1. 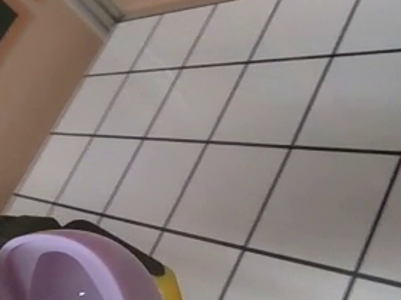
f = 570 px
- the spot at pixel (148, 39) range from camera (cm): 77.3
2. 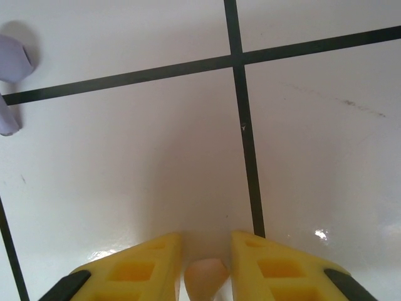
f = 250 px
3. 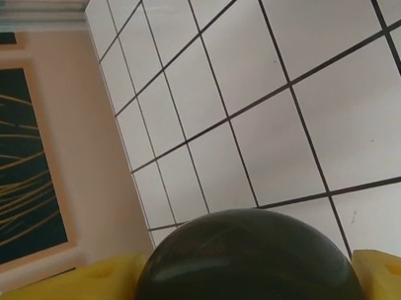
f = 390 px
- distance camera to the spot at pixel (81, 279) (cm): 8.0
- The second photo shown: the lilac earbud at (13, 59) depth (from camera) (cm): 8.1
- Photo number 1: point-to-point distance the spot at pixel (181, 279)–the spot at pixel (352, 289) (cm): 15.4
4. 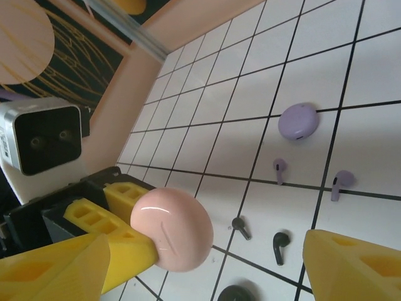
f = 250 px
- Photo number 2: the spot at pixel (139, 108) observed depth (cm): 8.7
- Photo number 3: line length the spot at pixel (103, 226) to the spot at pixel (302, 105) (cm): 47.9
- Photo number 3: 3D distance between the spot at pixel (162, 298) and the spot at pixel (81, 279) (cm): 1.6
